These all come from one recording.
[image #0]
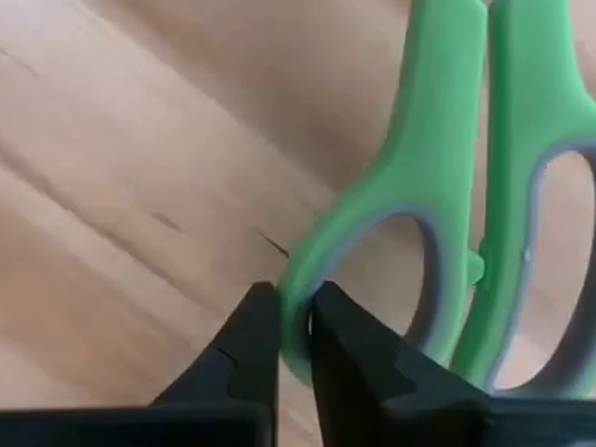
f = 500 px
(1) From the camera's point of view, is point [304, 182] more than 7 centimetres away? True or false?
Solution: True.
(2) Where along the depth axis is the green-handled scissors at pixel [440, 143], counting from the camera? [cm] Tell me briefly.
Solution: The depth is 10.2 centimetres.
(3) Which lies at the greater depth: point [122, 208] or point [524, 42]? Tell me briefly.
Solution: Point [122, 208] is further away.
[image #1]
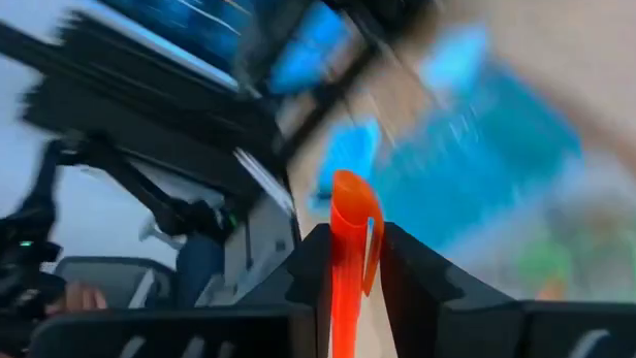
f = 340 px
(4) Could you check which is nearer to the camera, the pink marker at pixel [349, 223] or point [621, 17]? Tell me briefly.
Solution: The pink marker at pixel [349, 223] is closest.
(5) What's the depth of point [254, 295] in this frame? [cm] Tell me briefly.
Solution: 6.2 centimetres from the camera.
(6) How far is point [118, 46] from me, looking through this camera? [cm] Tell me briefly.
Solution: Roughly 283.7 centimetres from the viewpoint.
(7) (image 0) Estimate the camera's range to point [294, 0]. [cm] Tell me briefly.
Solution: Roughly 12.0 centimetres.
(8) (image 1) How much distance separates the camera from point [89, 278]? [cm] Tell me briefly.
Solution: It's about 177.3 centimetres away.
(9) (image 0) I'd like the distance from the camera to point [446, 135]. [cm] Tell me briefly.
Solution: Approximately 10.2 centimetres.
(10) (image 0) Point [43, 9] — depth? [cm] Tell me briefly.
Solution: Estimated at 11.7 centimetres.
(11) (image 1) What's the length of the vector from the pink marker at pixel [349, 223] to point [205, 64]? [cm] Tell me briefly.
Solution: Roughly 344.8 centimetres.
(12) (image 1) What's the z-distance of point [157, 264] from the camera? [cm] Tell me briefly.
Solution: Approximately 201.3 centimetres.
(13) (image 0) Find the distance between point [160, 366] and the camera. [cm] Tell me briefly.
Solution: 13.6 centimetres from the camera.
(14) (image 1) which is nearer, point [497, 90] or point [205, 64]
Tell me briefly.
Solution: It looks like point [497, 90] is nearer.
